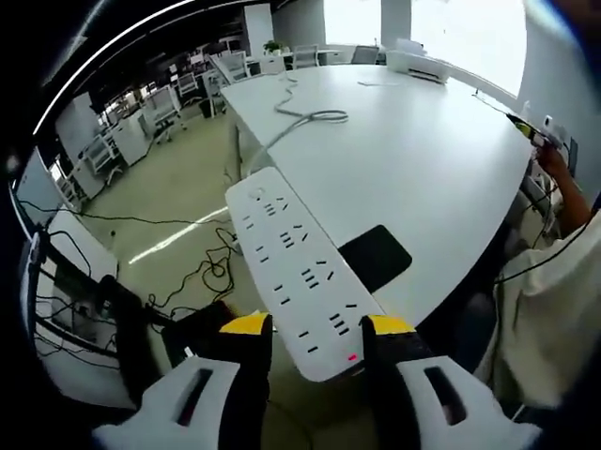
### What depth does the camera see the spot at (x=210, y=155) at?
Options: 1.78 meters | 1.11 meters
1.78 meters

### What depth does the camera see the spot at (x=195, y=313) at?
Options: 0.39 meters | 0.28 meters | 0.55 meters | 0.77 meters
0.77 meters

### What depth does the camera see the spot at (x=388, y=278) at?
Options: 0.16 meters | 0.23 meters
0.16 meters

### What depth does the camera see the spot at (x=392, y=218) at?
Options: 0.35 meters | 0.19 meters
0.19 meters

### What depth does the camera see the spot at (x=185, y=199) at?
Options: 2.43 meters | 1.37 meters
1.37 meters

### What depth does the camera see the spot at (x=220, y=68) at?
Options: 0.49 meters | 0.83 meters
0.83 meters

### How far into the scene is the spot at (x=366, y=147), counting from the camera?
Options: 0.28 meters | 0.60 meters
0.28 meters

